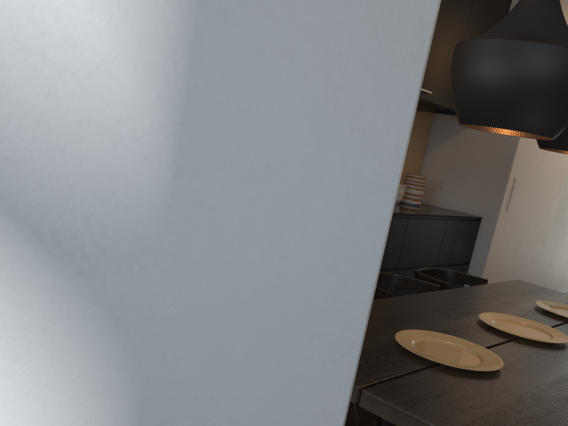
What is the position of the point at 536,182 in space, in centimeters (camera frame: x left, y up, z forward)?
(-238, 28, 589)

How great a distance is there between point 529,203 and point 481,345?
408 centimetres

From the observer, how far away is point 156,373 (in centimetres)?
20

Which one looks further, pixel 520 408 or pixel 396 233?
pixel 396 233

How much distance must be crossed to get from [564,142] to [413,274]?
2641 mm

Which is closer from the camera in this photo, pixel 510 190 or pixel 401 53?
pixel 401 53

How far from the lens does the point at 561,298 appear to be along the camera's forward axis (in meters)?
3.41

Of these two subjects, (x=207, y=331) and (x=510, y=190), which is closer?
(x=207, y=331)

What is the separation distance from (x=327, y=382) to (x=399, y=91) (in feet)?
0.45

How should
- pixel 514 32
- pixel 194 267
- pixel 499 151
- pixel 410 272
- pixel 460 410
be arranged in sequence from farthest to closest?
pixel 499 151, pixel 410 272, pixel 514 32, pixel 460 410, pixel 194 267

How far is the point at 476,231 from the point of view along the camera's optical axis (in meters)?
5.53

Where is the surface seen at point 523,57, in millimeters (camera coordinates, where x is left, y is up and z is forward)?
(-641, 413, 1701)

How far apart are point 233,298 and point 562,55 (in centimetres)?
171

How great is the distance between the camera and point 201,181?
20cm

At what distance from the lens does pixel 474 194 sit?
560 centimetres

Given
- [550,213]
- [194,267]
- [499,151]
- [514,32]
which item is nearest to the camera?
[194,267]

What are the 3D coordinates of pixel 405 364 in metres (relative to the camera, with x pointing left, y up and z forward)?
(-0.37, -0.46, 1.83)

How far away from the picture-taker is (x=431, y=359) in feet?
6.18

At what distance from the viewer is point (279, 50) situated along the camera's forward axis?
0.21m

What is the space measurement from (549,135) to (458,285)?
392 centimetres

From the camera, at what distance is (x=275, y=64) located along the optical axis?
21 cm

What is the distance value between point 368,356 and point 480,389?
1.09 ft

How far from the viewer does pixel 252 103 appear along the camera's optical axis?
8.2 inches
